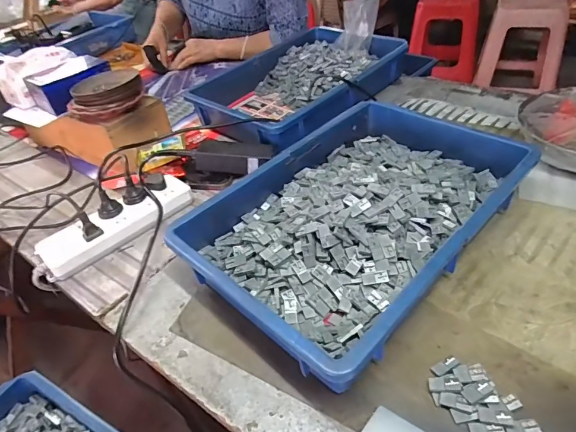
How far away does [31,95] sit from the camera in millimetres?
788

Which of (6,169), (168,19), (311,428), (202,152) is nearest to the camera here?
(311,428)

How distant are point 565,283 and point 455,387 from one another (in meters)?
0.20

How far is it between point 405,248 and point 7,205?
70.7 cm

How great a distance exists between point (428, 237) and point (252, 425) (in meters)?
0.28

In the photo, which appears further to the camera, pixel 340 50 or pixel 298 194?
pixel 340 50

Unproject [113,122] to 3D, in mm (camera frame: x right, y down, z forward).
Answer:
(-316, -169, 710)

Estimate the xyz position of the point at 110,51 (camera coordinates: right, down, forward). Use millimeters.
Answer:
(-614, -566, 1355)

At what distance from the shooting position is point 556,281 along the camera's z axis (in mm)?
457

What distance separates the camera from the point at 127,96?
0.72 meters

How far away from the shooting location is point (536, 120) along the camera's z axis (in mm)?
611

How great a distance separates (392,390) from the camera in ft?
1.28

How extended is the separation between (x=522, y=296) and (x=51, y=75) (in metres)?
0.93

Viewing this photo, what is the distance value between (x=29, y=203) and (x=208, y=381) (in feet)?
1.76

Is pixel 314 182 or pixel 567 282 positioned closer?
pixel 567 282

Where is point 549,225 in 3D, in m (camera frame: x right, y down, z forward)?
(0.350, 0.012, 0.526)

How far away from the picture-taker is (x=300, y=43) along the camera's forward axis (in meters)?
1.06

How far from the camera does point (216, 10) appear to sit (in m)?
1.18

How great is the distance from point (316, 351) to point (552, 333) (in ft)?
0.86

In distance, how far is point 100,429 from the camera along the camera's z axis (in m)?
0.51

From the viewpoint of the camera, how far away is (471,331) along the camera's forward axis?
0.42 meters

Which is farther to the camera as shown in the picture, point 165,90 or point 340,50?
point 165,90

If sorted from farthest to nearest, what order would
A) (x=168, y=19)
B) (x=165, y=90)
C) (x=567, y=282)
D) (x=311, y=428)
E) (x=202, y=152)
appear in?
(x=168, y=19)
(x=165, y=90)
(x=202, y=152)
(x=567, y=282)
(x=311, y=428)
